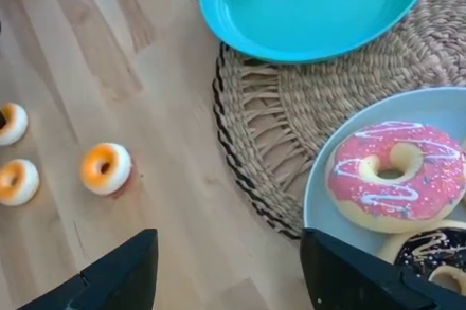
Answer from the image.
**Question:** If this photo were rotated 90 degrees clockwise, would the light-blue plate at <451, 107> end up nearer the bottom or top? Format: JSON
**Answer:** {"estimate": "bottom"}

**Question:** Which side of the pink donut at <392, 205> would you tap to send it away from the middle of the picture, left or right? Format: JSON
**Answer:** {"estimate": "left"}

